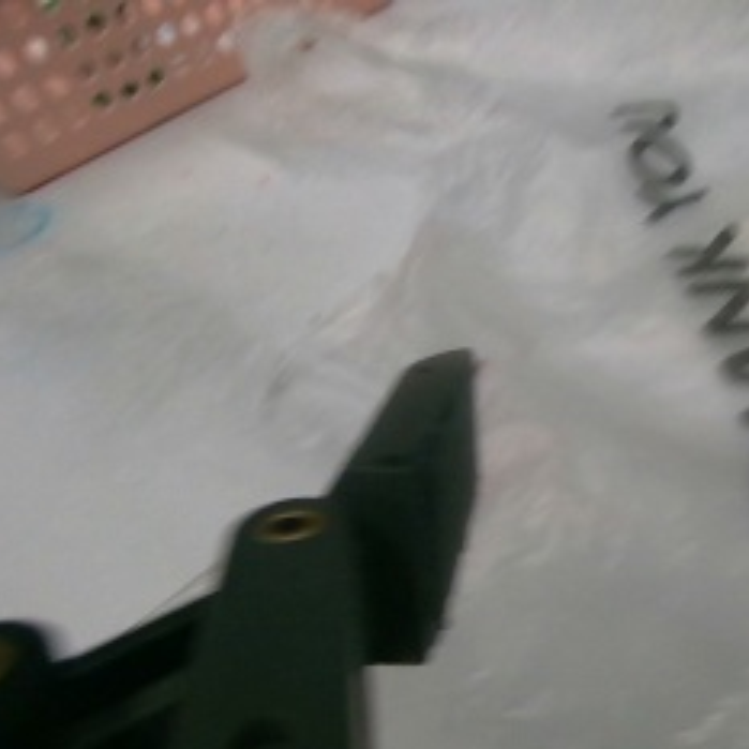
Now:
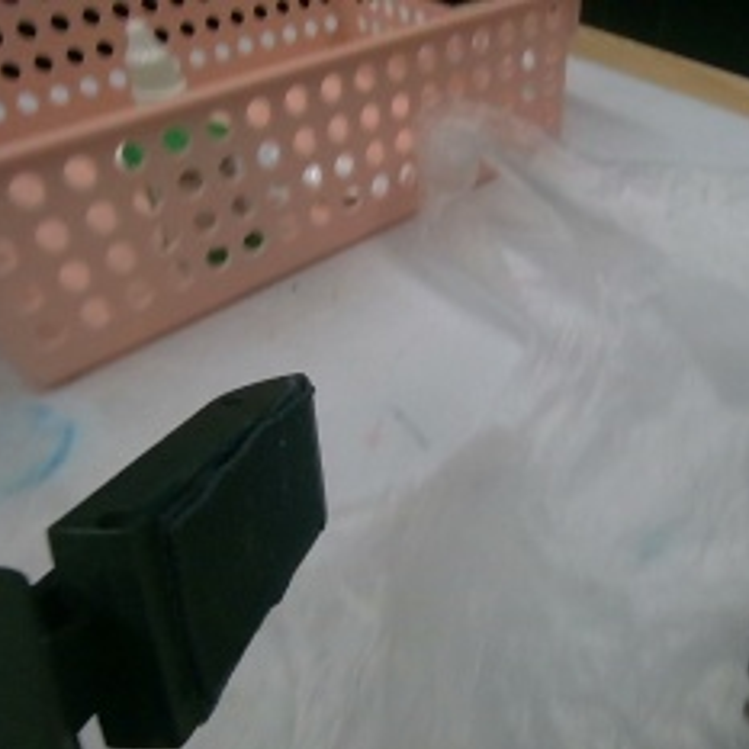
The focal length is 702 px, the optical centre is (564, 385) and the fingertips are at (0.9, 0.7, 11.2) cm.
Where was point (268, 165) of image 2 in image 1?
[152, 12]
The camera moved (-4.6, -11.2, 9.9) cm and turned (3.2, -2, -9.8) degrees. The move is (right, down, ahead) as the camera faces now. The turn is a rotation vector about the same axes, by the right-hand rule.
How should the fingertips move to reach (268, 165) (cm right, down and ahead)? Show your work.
In image 1: (152, 12)
Lens distortion: small
With the camera's turn undone = (152, 12) rotated by (-3.2, 2, 9.8) degrees = (258, 8)
Disparity in y = 8 - 165 = -157 px
Pixels from centre = 8 - 385 = -377 px
Depth = (focal length * move down - pixels from centre * move ahead) / disparity = (702 * (-11.2) - (-377) * 9.9) / (-157) = (-7862.4 - (-3732.3)) / (-157) = -4130.1 / (-157) = 26.3 cm
Right of the camera = (x - centre x) * depth / focal length = (268 - 564) * 26.3 / 702 = -11.1 cm
Down from the camera = (y - centre y) * depth / focal length = (165 - 385) * 26.3 / 702 = -8.2 cm
Offset = (right, down, depth) - fingertips = (-11.1, -8.2, 26.3) - (0.9, 0.7, 11.2) = (-12.0, -8.9, 15.1) cm
Between the fingers? no
